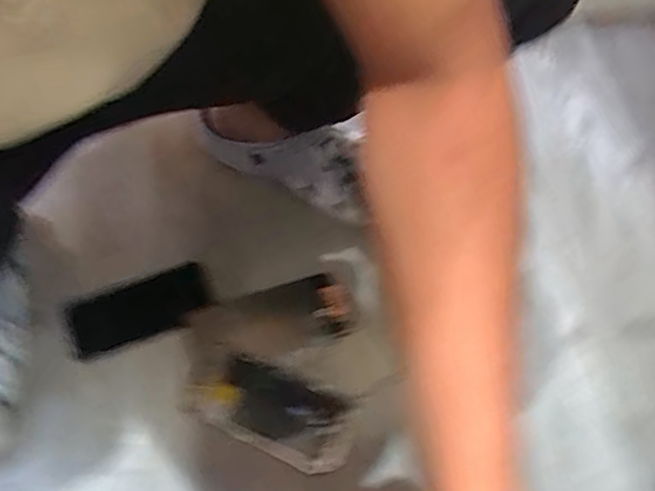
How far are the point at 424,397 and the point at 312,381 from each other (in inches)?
11.92

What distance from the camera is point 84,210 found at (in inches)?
26.55

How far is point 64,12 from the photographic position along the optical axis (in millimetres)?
246

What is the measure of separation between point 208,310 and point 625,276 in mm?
446

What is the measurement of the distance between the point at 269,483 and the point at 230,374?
10.9 centimetres

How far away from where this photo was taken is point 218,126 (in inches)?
27.18

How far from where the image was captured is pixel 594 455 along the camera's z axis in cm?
56.5

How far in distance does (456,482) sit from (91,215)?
1.739 ft

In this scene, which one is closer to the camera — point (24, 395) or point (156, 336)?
point (24, 395)

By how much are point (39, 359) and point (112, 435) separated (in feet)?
0.343

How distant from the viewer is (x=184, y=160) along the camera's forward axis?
707 millimetres

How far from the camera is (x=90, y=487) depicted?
0.528 meters

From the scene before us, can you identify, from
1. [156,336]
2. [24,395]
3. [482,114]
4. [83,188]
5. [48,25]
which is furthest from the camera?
[83,188]

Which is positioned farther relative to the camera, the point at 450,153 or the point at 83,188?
the point at 83,188

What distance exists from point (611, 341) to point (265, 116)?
430 millimetres

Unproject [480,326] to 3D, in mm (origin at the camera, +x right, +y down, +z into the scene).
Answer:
(73, 39, 287)

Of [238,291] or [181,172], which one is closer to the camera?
[238,291]

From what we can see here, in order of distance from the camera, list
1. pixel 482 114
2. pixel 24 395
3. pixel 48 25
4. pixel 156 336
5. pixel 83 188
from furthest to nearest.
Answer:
pixel 83 188 > pixel 156 336 > pixel 24 395 > pixel 482 114 > pixel 48 25

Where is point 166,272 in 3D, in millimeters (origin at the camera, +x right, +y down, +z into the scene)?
(-174, 29, 645)

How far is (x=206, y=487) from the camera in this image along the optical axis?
1.772 feet

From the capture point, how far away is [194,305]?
2.058ft

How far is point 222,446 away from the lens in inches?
21.99

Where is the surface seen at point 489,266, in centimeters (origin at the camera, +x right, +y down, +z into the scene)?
(7.8, 1.0, 28.8)
